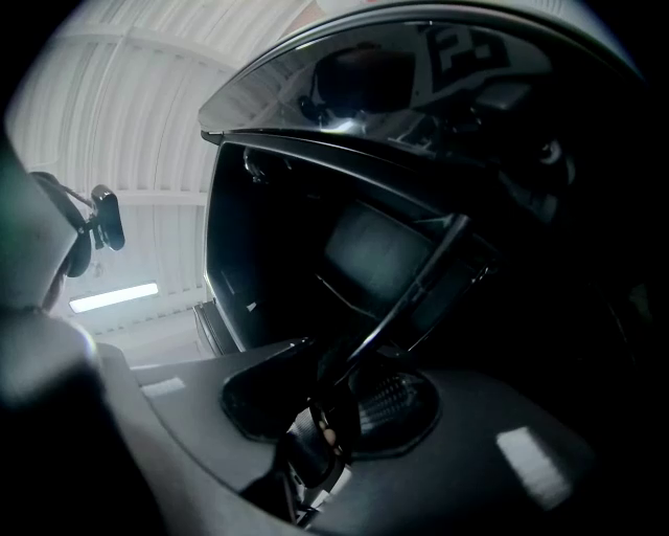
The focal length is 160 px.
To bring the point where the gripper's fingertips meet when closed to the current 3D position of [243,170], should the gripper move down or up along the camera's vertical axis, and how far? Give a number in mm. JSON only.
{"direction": "up", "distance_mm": 240}

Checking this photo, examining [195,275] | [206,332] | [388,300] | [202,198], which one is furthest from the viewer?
[195,275]

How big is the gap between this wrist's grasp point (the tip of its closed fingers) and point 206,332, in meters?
0.695

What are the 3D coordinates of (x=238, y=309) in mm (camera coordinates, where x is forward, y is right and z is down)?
(307, -211, 96)

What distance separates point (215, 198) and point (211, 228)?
70mm

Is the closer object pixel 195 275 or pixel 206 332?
pixel 206 332

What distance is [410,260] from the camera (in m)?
0.359

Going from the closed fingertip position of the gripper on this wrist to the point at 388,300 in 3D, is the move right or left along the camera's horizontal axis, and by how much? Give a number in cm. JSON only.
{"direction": "right", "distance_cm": 14.8}

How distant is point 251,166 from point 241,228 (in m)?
0.157

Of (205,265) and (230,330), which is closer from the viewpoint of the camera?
(230,330)

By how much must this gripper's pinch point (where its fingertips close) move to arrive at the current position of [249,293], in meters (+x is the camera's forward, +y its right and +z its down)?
(0.243, -0.201, 0.016)

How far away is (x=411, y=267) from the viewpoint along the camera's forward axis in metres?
0.360

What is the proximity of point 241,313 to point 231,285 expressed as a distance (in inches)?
3.44

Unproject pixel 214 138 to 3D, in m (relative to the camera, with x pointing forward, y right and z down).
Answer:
(0.211, -0.234, -0.244)

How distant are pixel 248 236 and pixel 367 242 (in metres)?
0.306

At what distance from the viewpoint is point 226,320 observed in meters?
0.282

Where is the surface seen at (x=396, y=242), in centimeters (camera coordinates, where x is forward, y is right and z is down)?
(37.2, 14.9, -5.6)

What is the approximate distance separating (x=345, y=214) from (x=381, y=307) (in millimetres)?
283

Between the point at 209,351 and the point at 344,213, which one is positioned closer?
the point at 344,213

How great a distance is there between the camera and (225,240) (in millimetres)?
325

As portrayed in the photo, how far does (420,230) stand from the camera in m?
0.323

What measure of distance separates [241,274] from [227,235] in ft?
0.367

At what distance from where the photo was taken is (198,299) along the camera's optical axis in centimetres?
220.0

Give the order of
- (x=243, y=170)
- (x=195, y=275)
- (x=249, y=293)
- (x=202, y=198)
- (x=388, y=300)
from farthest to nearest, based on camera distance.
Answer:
(x=195, y=275), (x=202, y=198), (x=388, y=300), (x=249, y=293), (x=243, y=170)

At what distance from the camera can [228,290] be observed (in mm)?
330

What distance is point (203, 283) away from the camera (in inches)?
84.84

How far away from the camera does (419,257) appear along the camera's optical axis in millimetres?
343
